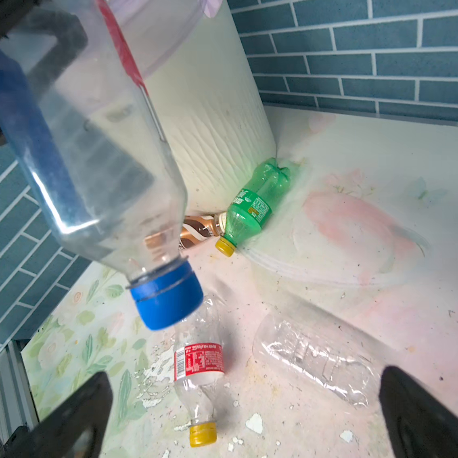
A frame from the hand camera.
### Camera view: the green bottle seen at (250,210) left or right of the gripper? Reply in plain English.
Measured against the claw, the green bottle seen at (250,210) lies right.

### does the tool need to go right to center on the brown bottle seen at (201,228)
No

### If the end effector travels 20 centimeters straight along where it's pointed, does it stop short of the brown bottle seen at (201,228)?
Yes

